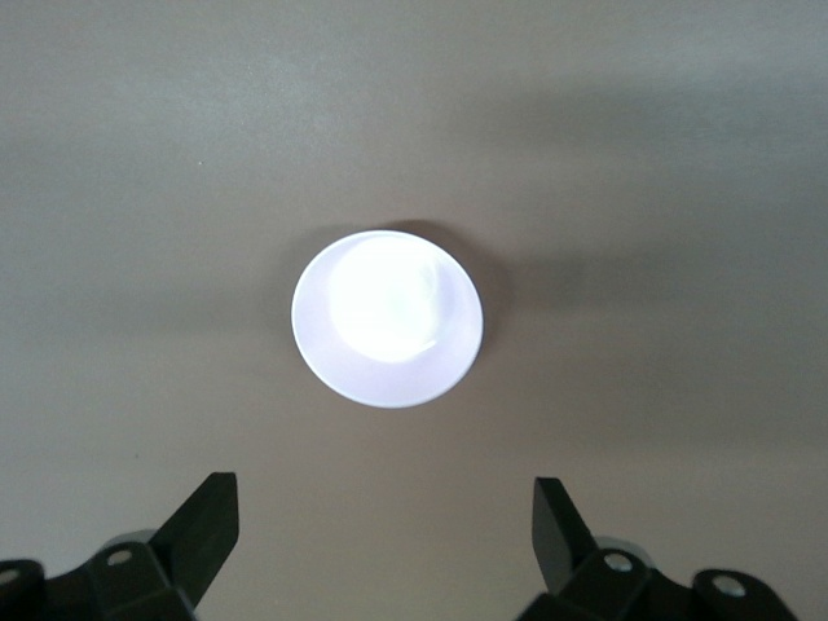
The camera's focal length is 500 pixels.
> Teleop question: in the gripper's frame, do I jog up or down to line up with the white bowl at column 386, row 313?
You'd move up.
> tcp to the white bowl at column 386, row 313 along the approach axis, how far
That'd be 19.4 centimeters.
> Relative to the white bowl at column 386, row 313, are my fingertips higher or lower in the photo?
The fingertips are lower in the photo.
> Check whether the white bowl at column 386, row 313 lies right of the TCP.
No.
